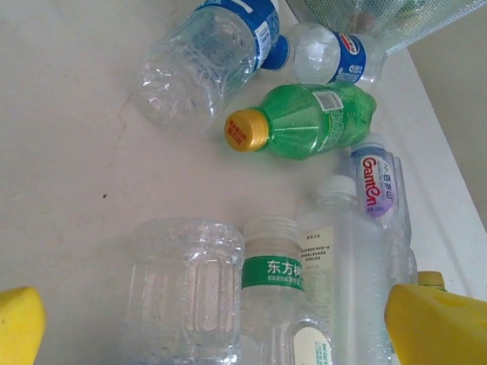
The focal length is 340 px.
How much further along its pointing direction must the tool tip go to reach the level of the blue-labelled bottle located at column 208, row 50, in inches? In the gripper's forward direction, the gap from the tips to the blue-labelled bottle located at column 208, row 50 measures 5.9 in.
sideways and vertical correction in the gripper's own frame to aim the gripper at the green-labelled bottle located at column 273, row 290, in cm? Aligning the claw with the green-labelled bottle located at column 273, row 290 in the gripper's own frame takes 3.7 cm right and 7.8 cm down.
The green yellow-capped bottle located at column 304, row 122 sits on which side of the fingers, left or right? To bring the tool in line with the green yellow-capped bottle located at column 304, row 122, nudge it right.
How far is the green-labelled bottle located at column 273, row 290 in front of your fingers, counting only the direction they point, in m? Along the gripper's pointing direction, the green-labelled bottle located at column 273, row 290 lies ahead of the fingertips by 0.085 m.
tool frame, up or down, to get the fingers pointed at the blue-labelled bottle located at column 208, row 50 In the tool frame, pointing straight at the blue-labelled bottle located at column 208, row 50 requires the gripper to move up.
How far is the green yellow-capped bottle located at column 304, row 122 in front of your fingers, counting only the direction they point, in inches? Measured along the approach axis, the fingertips are short of the green yellow-capped bottle located at column 304, row 122 by 6.9 in.
